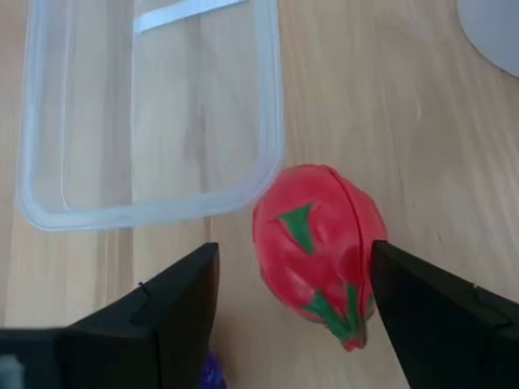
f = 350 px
Q1. The gripper must shift which way to line up with the tupperware at x=151, y=113, left or right?
[A] left
[B] right
A1. A

Q2. how much further forward from the gripper tips to the tupperware at x=151, y=113
[A] 11.4 cm
[B] 22.0 cm
[C] 42.4 cm
A2. A

Q3. What is the vertical displacement of the tupperware at x=151, y=113 from the gripper axis in the gripper's own frame?
[A] up 2.8 cm
[B] down 2.8 cm
A3. A

